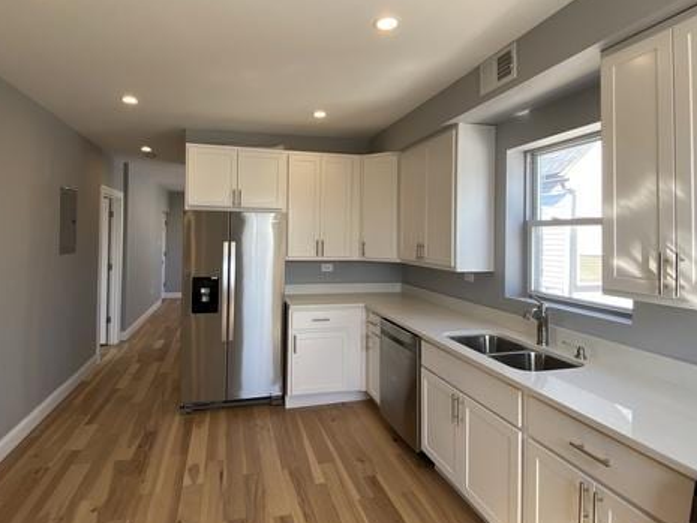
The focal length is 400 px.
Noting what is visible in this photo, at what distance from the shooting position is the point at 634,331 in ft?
6.65

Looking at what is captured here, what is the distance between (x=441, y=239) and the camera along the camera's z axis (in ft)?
10.3

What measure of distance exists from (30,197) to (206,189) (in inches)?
52.4

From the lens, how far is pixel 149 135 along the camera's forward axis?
394cm

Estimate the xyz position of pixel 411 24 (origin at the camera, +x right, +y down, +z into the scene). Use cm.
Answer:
(31, -119, 192)

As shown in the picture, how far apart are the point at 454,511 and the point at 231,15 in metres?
2.87

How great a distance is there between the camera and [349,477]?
2.63 m

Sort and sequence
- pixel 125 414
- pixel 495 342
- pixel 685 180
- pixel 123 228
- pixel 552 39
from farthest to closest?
1. pixel 123 228
2. pixel 125 414
3. pixel 495 342
4. pixel 552 39
5. pixel 685 180

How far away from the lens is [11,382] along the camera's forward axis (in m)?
2.68

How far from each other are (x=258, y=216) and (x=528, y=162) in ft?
7.10

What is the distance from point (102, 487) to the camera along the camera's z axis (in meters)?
2.37

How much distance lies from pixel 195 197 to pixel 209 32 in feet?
5.93

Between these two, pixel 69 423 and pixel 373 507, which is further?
pixel 69 423

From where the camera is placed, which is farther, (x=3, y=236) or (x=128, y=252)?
(x=128, y=252)

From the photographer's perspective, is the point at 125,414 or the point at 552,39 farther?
the point at 125,414

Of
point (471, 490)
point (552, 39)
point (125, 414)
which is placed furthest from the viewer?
point (125, 414)

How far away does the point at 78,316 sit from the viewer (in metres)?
3.89

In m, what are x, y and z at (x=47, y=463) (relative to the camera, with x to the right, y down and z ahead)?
(-2.00, 1.33, 2.57)

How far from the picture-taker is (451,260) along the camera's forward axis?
3004mm

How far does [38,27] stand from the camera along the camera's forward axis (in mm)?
1810

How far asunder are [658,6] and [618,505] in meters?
1.74

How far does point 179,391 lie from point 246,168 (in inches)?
88.4

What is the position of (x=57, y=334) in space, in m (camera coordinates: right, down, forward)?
(-2.62, 0.65, 3.40)
